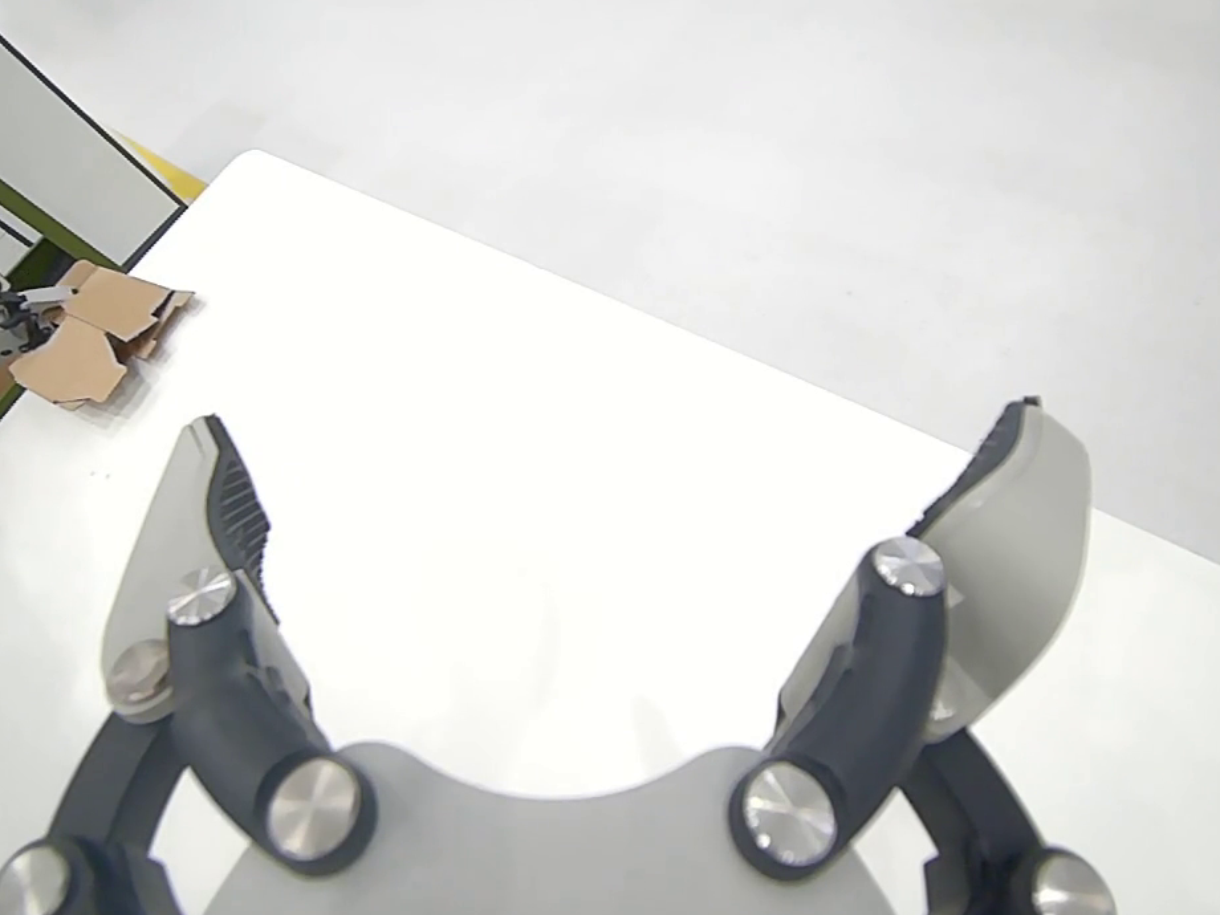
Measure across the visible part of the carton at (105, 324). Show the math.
Physical size ~ 14.0 cm
Opposite edges: (57, 405), (133, 278)
Size in pixels = sqrt((133 - 57)**2 + (405 - 278)**2) = 148 px
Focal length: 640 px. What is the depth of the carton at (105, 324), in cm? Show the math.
Depth = focal length * physical size / size in pixels = 640 * 14.0 / 148 = 60.5 cm
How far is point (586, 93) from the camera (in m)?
1.585
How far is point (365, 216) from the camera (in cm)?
58.2
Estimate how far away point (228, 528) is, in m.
0.094
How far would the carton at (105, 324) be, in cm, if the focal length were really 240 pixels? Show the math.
Depth = focal length * physical size / size in pixels = 240 * 14.0 / 148 = 22.7 cm
